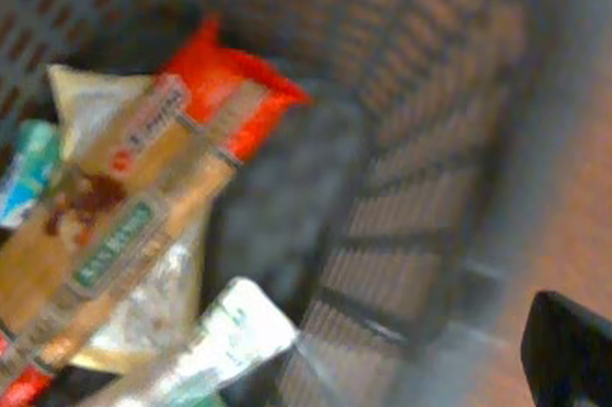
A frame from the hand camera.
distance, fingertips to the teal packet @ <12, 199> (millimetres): 339
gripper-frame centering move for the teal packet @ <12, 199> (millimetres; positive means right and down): -144, 154
